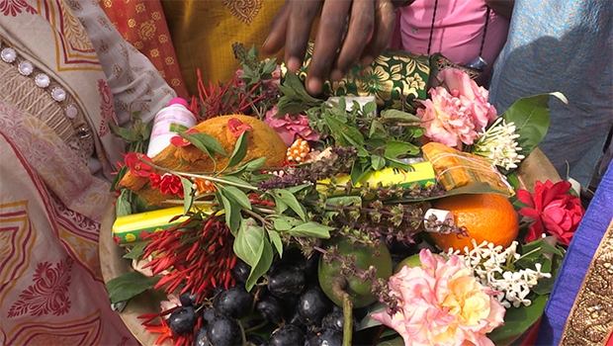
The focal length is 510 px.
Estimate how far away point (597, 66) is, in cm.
63.9
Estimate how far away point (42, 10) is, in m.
0.479
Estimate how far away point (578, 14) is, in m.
0.587
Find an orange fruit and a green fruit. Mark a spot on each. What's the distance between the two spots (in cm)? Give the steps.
Orange fruit: pixel (479, 220), depth: about 41.9 cm
Green fruit: pixel (353, 282), depth: about 38.1 cm
Offset across the image: about 11.5 cm
Depth offset = 41.9 - 38.1 = 3.8 cm
Straight-line distance = sqrt(offset across the image^2 + depth offset^2) = sqrt(11.5^2 + 3.8^2) = 12.1 cm
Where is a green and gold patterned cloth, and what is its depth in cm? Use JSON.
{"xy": [382, 78], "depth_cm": 54.4}
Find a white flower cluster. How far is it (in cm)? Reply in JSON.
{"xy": [500, 273], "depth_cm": 41.7}
